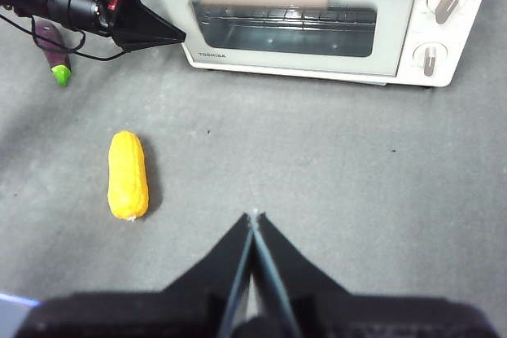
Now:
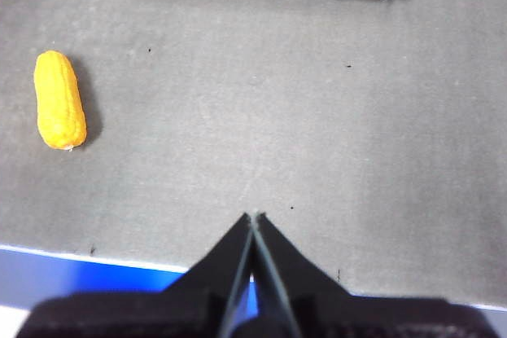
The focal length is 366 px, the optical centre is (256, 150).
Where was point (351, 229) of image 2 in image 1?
hidden
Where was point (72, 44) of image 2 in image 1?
[143, 125]
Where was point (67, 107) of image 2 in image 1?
[134, 181]
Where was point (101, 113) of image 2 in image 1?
[162, 187]
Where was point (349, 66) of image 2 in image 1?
[394, 150]
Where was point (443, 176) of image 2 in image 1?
[497, 266]
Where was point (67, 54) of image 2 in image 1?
[138, 134]
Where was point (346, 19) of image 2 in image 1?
[389, 107]
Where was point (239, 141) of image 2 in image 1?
[286, 218]
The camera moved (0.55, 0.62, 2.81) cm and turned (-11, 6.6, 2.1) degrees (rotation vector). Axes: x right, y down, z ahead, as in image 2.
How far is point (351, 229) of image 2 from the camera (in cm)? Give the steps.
Same point in image 1: hidden, so can't triangulate
Depth by eye: about 36.7 cm
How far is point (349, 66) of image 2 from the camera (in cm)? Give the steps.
Same point in image 1: (394, 150)
Lens distortion: small
Without the rotation = (394, 150) rotated by (11, -6.6, -2.1) degrees = (348, 76)
Parallax in y = 76 - 66 = 10 px
Pixels from centre = 76 - 150 = -74 px
Depth = (focal length * move down - pixels from centre * move ahead) / parallax = (366 * 0.62 - (-74) * 2.81) / 10 = (226.92 - (-207.94)) / 10 = 434.86 / 10 = 43.5 cm
